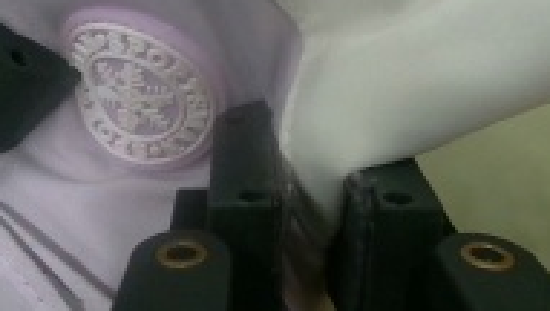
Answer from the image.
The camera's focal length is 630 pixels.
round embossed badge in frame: 1.
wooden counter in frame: 0.
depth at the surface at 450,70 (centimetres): 8.0
